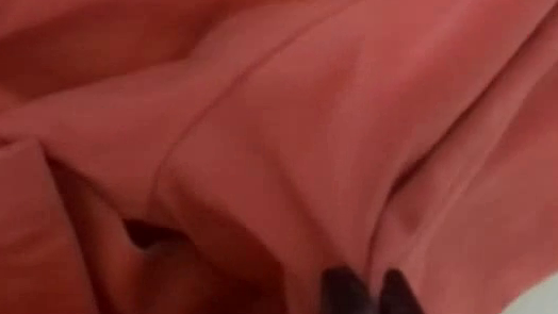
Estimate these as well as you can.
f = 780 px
**What depth would a depth sensor at the camera report for the sweatshirt located at column 192, row 81 (inches)?**
7.4 in

**Which one is closer to the lens, the surface at column 371, row 145 or the surface at column 531, row 300, in this image?**
the surface at column 371, row 145

**How much distance separates the camera from the surface at column 404, row 6 (inches)?**
7.3 in

**Between the surface at column 96, row 13 and the sweatshirt located at column 192, row 81, how far is it (inches)?**
1.5 in

**Which of the surface at column 417, row 181 or the surface at column 45, row 65 is the shorter distance from the camera?**
the surface at column 417, row 181

**What's the distance from my viewpoint to the surface at column 96, row 13 (inches)?**
8.1 in

**Along the viewing direction, how far away is the surface at column 129, row 178 (inches)?**
7.5 in

**Give the 3D distance separating the surface at column 371, row 145 and the surface at column 531, row 300. Use inches.**
6.9 in

